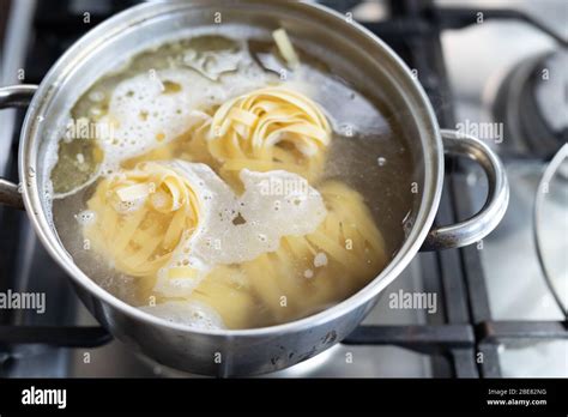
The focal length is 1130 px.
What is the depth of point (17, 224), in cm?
63.0
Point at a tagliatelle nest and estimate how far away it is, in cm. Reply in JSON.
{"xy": [269, 133], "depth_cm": 59.7}
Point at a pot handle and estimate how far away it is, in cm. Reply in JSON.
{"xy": [491, 203], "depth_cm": 55.1}
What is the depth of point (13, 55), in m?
0.692
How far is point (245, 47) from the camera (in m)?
0.641
